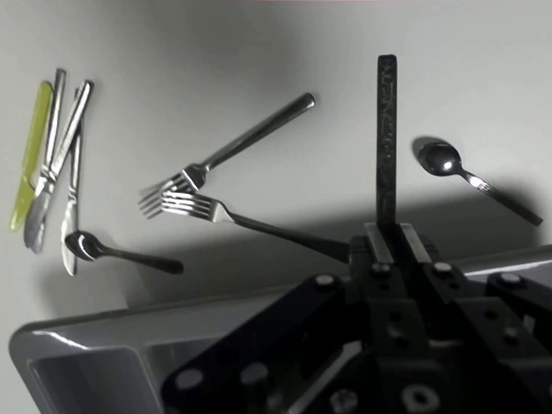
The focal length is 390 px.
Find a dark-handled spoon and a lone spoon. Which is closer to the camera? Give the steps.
Dark-handled spoon: at (125, 254), depth ≈ 43.2 cm
Lone spoon: at (474, 181), depth ≈ 35.9 cm
Depths: 35.9 < 43.2
Closer: lone spoon
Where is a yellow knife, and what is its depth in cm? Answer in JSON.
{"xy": [34, 138], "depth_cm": 40.6}
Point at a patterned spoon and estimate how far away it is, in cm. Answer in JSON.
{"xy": [386, 138], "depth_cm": 16.5}
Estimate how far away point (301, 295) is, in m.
0.114
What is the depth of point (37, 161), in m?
0.414
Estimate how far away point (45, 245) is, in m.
0.447
